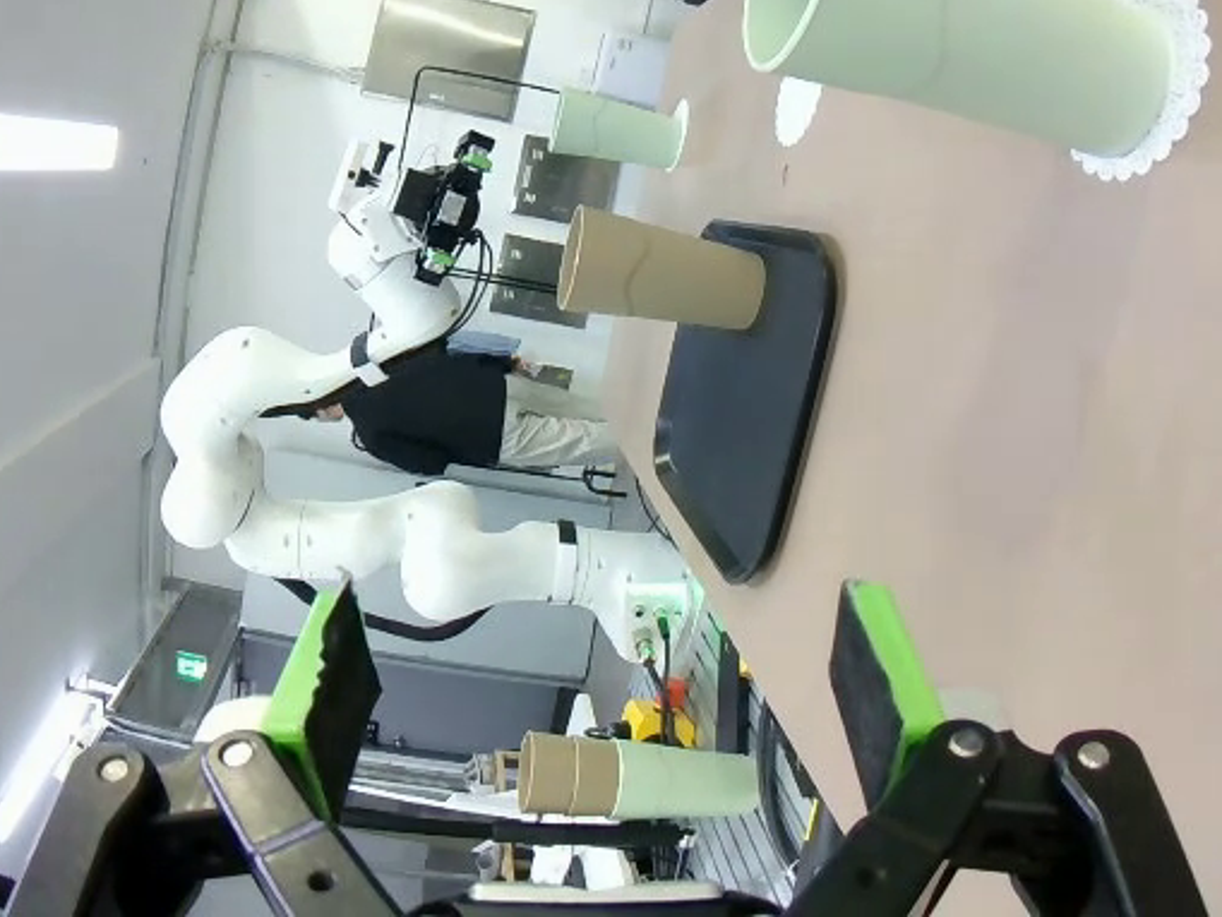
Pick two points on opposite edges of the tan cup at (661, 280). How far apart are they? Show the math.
Physical size ≈ 7.0 cm
Edges: (654, 317), (672, 230)
Size in pixels = √((672 - 654)² + (317 - 230)²) = 89 px
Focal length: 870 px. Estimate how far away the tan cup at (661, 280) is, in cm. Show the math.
Distance from the camera = focal length · physical size / size in pixels = 870 · 7.0 / 89 = 68.4 cm
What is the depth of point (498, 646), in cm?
487.3
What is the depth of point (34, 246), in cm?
257.3
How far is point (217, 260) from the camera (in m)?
4.259
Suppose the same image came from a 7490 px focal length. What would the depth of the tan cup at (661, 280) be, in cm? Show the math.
Distance from the camera = focal length · physical size / size in pixels = 7490 · 7.0 / 89 = 589.1 cm
